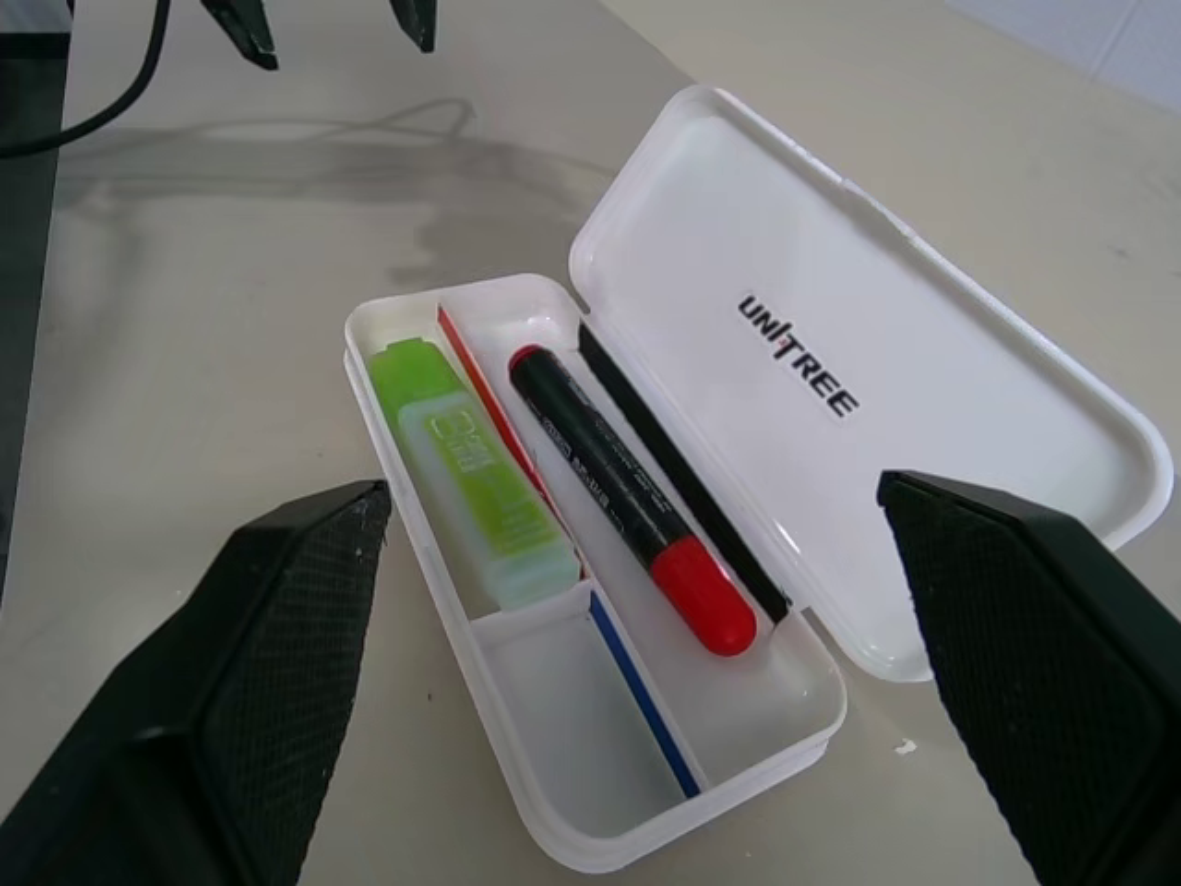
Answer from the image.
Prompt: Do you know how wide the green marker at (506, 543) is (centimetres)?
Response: 2.9 centimetres

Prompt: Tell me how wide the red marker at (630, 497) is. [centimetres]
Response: 1.7 centimetres

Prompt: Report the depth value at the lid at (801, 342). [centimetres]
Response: 22.0 centimetres

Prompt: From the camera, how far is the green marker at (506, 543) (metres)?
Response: 0.202 metres

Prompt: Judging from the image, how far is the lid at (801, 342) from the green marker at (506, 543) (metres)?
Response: 0.107 metres

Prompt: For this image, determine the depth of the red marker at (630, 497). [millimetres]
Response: 227 millimetres

